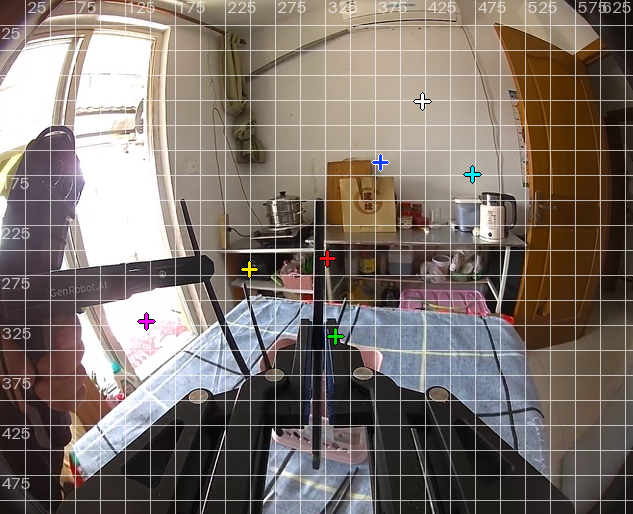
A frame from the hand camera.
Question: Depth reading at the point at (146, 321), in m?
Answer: 1.97 meters

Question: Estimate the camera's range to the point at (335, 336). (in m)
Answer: 0.10 meters

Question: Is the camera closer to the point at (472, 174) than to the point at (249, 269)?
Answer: Yes

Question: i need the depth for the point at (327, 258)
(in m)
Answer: 1.37 meters

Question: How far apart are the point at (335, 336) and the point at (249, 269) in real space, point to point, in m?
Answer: 1.62 meters

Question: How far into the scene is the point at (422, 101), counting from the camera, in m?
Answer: 1.19 meters

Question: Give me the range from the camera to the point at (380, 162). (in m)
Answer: 1.45 meters

